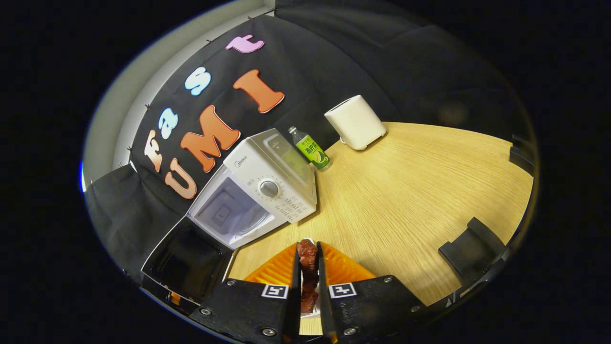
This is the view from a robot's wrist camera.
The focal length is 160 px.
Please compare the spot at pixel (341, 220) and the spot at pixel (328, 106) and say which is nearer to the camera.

spot at pixel (341, 220)

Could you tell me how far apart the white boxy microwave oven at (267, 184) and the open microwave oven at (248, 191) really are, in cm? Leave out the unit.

5.4

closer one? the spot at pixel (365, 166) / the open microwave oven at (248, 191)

open microwave oven at (248, 191)

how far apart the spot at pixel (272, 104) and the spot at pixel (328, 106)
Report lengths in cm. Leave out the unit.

26.8

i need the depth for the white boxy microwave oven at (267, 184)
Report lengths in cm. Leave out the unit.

30.7

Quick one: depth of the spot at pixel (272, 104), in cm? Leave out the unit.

64.1

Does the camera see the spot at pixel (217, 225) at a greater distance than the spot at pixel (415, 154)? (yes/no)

Yes.

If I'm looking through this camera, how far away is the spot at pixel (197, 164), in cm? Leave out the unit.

72.8

